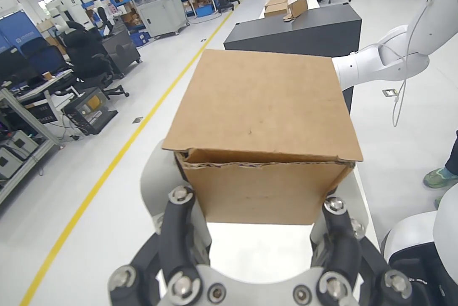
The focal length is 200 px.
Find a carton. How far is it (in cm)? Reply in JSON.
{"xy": [262, 127], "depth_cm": 8.9}
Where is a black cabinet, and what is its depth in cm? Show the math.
Pixel: (299, 30)
Endpoints: (225, 48), (360, 27)
Size in the image = √((360 - 225)² + (48 - 27)²) = 137 px
Physical size ≈ 72.6 cm
Depth = focal length · physical size / size in the image = 200 · 72.6 / 137 = 106.0 cm
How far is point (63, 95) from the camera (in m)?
2.557
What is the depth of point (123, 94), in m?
3.212
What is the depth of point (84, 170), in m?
2.041
